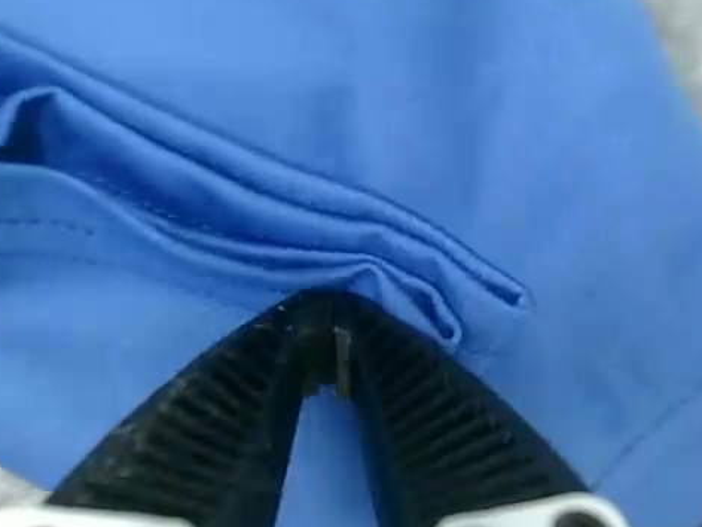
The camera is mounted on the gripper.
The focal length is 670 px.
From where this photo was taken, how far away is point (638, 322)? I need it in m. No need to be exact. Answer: I'd estimate 0.12 m.
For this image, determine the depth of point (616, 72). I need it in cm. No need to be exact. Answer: Its depth is about 10 cm.
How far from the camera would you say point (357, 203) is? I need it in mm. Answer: That's 111 mm.
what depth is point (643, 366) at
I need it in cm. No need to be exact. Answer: 13 cm or so.
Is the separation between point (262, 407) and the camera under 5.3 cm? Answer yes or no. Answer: No.
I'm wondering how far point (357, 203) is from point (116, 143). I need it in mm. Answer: I get 39 mm.
